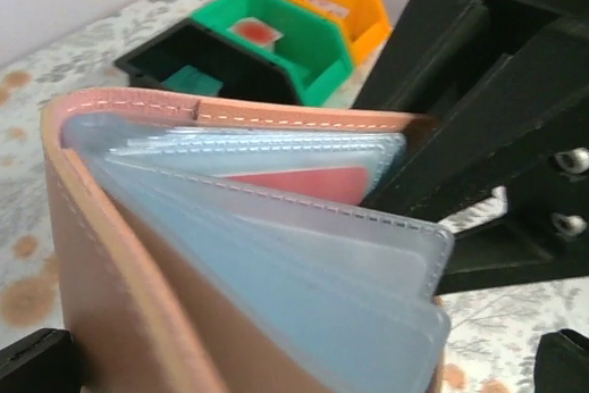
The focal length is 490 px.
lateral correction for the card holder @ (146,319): Left 2.2 cm
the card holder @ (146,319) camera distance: 6.7 cm
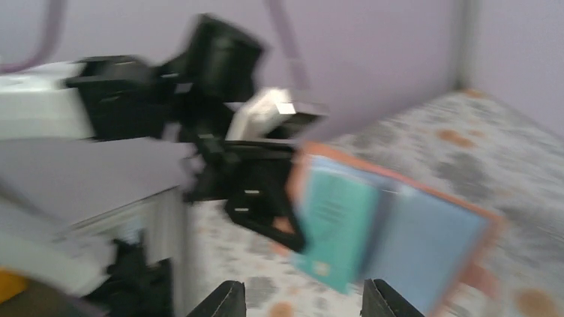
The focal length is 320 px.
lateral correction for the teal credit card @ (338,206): Right 2.2 cm
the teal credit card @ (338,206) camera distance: 23.5 cm
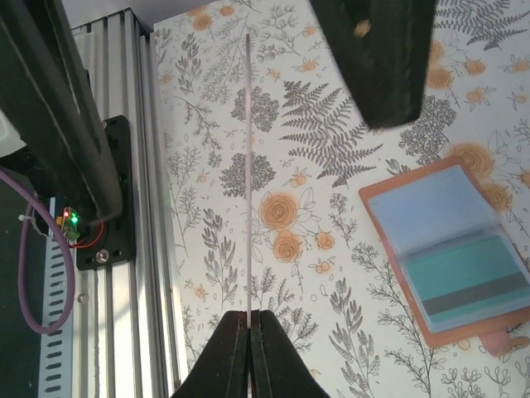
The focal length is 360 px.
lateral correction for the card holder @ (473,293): Right 18.6 cm
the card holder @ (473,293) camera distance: 29.9 cm
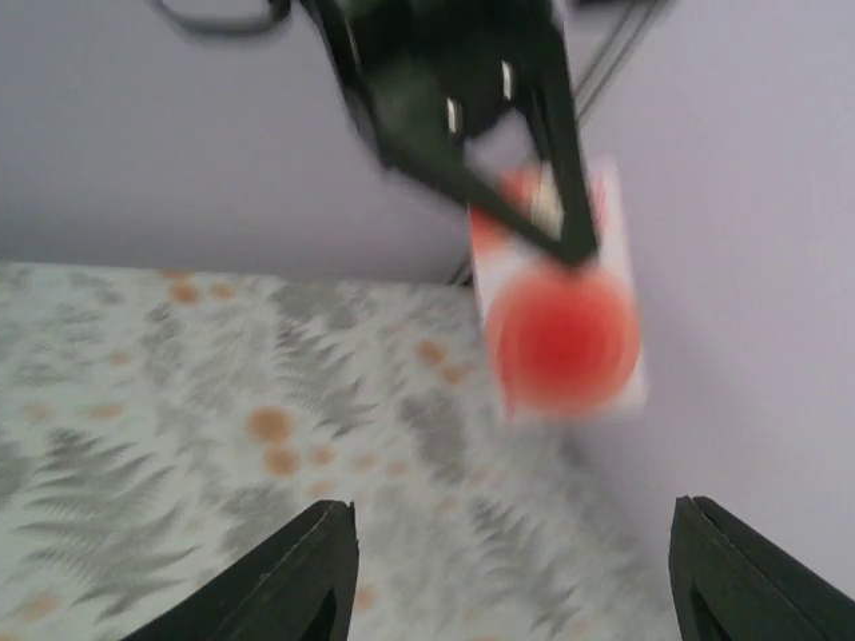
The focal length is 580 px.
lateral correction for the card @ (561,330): Right 1.4 cm
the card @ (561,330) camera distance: 19.5 cm
